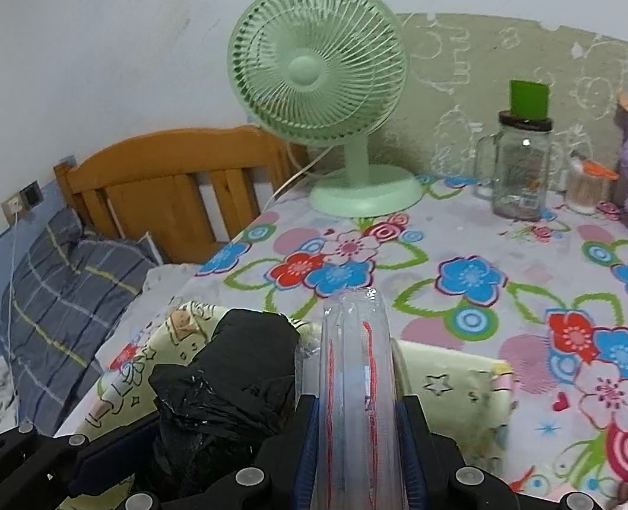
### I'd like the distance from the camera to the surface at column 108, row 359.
It's about 49.1 cm away.

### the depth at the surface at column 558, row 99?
The surface at column 558, row 99 sits about 44.1 cm away.

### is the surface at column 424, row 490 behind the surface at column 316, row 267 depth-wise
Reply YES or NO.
NO

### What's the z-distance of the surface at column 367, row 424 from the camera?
The depth is 9.8 cm.

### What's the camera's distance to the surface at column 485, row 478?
Close to 6.5 cm.

